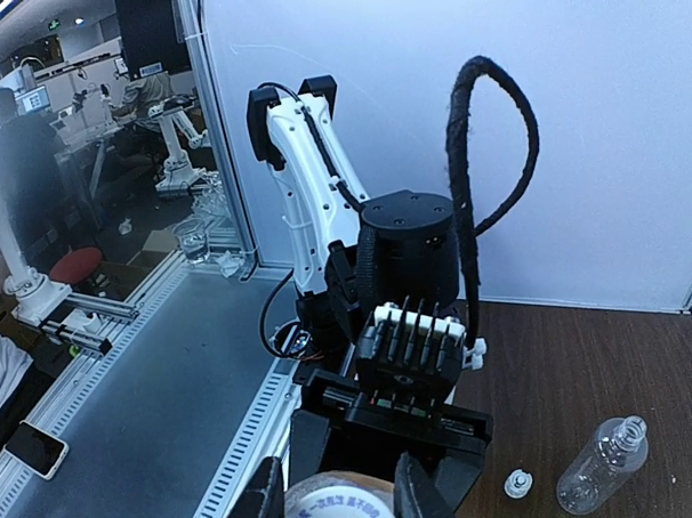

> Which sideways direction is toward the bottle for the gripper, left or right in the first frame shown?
right
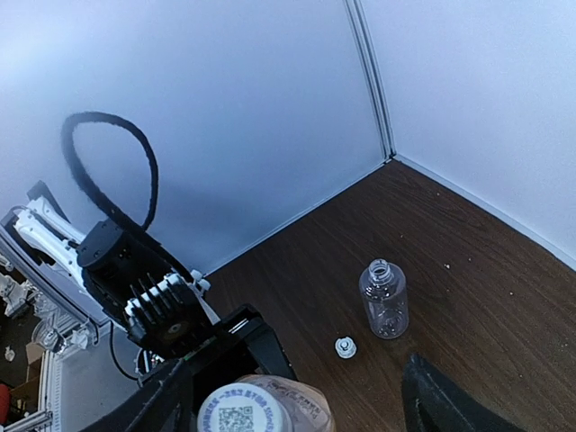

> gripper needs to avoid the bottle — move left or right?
left
